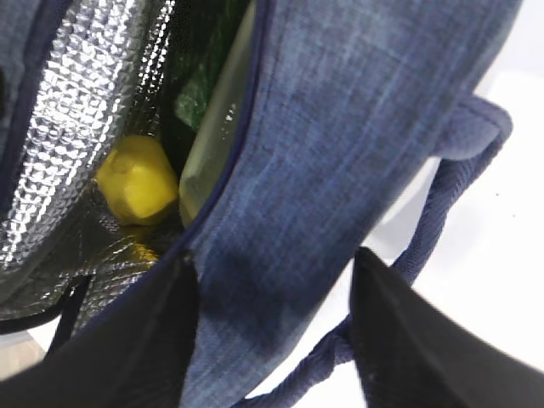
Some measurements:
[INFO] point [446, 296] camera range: 224 mm.
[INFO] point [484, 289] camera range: 214 mm.
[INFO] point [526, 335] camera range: 206 mm.
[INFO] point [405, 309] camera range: 85 mm.
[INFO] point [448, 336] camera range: 76 mm.
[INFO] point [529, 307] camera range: 205 mm.
